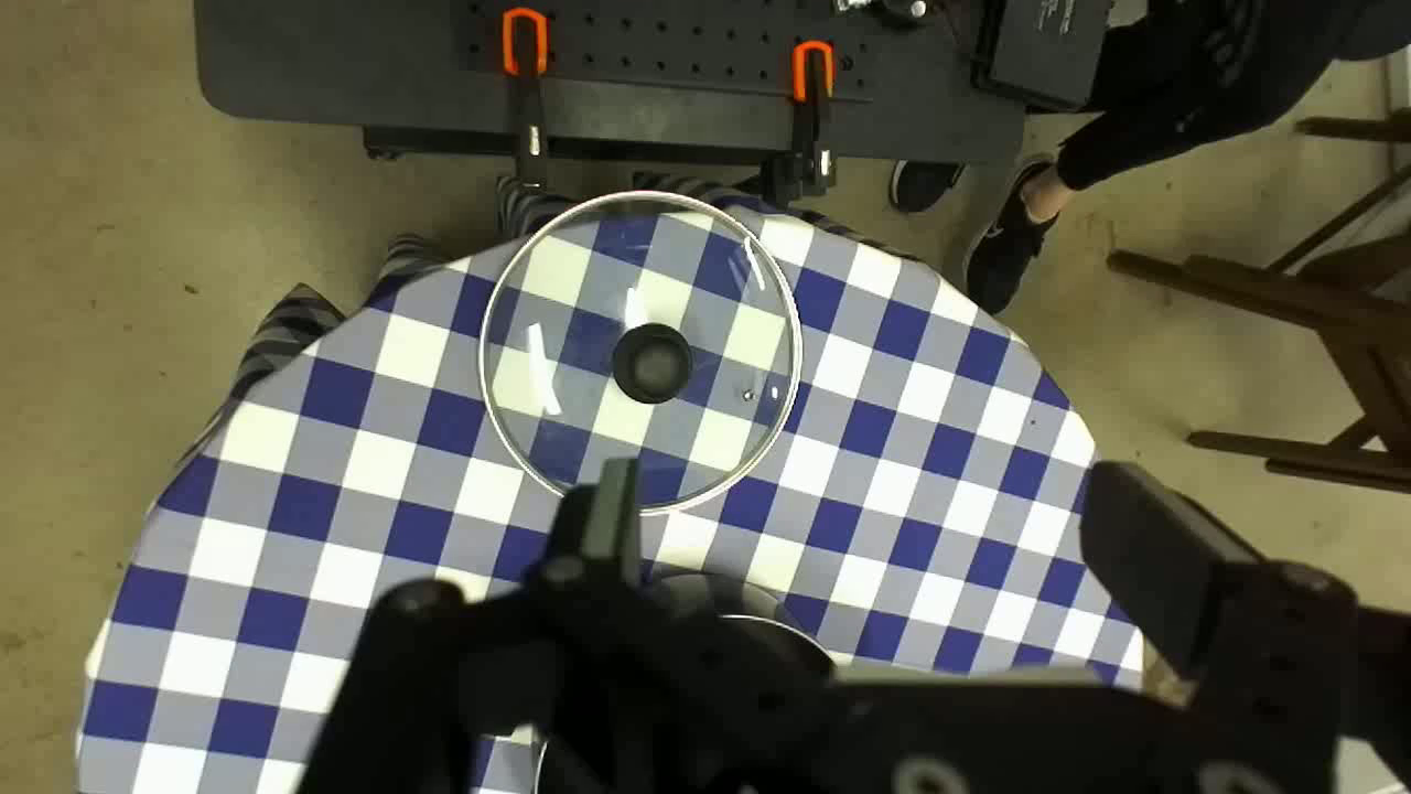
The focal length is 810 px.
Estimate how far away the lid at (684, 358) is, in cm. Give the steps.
Physical size: about 24.4 cm
Opposite edges: (487, 313), (796, 385)
Apparent size = sqrt((796 - 487)^2 + (385 - 313)^2) = 317 px
Depth = focal length * physical size / apparent size = 810 * 24.4 / 317 = 62.3 cm
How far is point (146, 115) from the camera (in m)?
1.18
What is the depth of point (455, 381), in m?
0.60
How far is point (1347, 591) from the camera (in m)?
0.11
